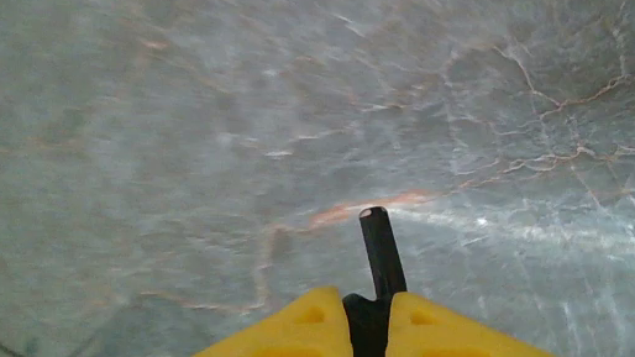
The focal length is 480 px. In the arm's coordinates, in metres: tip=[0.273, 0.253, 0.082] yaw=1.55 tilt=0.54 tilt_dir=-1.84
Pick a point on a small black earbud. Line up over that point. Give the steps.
Small black earbud: pixel (379, 257)
Where the gripper would land: (484, 189)
Offset right in the image ≈ -0.008 m
Offset up in the image ≈ 0.002 m
Image right, in the arm's axes = (cos(yaw), sin(yaw)) = (cos(1.55), sin(1.55)) = (0.021, 1.000)
Image up, in the arm's axes = (-sin(yaw), cos(yaw)) = (-1.000, 0.021)
Move = offset right * image right + offset up * image up = -0.008 * (0.021, 1.000) + 0.002 * (-1.000, 0.021) = (-0.002, -0.008) m
Target = tip + move = (0.273, 0.253) + (-0.002, -0.008) = (0.271, 0.245) m
Length of the move = sqrt((-0.002)^2 + (-0.008)^2) = 0.008 m
Lined up before moving (within 0.02 m)? 0.008 < 0.02, so yes
